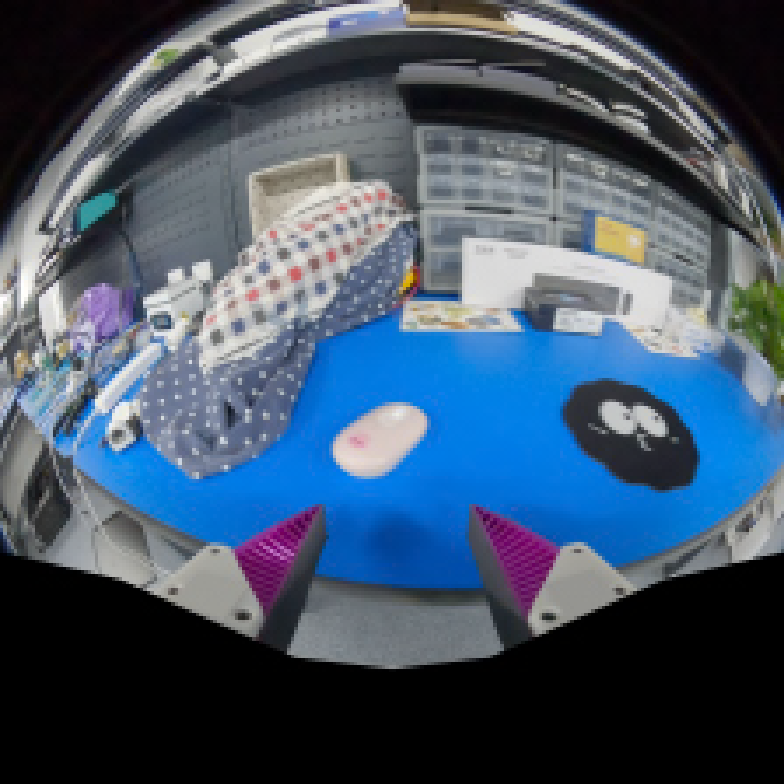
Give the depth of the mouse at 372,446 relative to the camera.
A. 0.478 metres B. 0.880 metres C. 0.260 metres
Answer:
C
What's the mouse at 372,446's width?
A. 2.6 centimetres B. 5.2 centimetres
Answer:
B
